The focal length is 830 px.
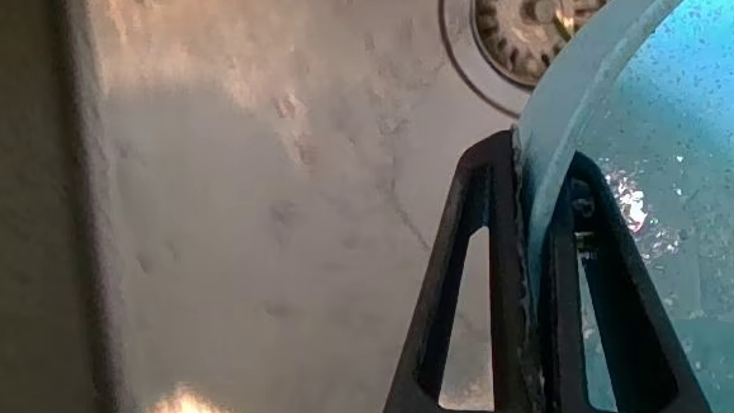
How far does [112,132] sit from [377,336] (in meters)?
0.153

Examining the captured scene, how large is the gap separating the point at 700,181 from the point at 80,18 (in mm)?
309

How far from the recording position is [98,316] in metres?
0.371

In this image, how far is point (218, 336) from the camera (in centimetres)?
37.5

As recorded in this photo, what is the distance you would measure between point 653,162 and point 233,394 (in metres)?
0.241

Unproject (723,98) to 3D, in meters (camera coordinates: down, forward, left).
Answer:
(-0.025, 0.182, -0.082)

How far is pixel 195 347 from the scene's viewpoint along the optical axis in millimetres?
374

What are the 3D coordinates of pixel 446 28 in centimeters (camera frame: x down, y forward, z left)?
(-8.7, 40.1, -4.0)

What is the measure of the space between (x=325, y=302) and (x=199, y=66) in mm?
125

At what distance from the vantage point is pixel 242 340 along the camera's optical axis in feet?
1.231

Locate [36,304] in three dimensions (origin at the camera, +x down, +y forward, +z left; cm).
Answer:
(3.6, 32.0, 12.2)

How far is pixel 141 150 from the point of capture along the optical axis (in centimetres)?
38.9

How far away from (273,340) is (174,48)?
14.4 centimetres

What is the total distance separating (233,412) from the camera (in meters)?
0.369

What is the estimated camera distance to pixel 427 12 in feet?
1.319

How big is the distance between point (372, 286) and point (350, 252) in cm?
1.9

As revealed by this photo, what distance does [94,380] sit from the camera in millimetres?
358

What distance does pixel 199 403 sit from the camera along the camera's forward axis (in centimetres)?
37.0
